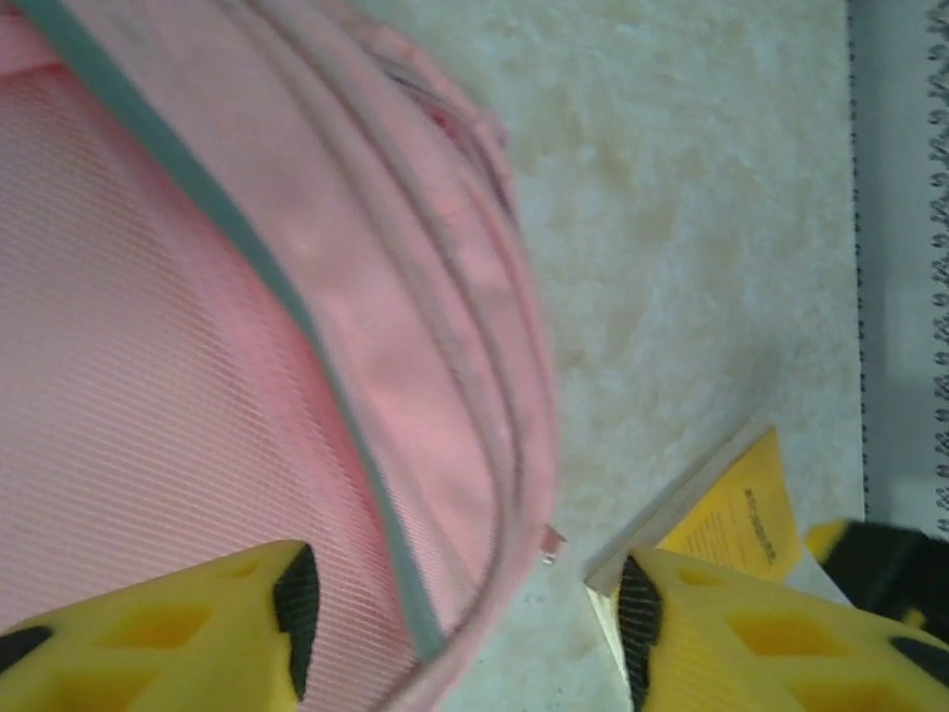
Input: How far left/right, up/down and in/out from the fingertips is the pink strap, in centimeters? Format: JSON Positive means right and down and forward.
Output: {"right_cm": -9.9, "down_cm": -7.7, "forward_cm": 7.5}
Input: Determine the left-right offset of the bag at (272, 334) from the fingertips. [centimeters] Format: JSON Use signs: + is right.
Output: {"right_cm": -5.0}
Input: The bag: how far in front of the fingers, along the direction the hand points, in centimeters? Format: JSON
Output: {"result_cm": 6.5}
